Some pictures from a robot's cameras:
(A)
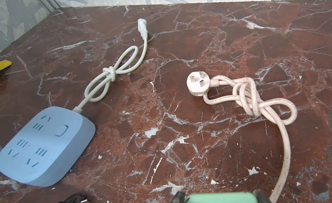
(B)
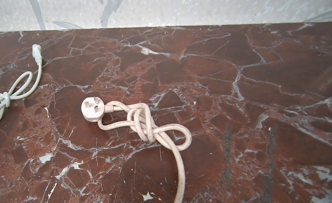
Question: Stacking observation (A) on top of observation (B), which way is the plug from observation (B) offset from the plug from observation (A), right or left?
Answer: left

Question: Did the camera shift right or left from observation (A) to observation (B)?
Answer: right

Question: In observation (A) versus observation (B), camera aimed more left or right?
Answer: left

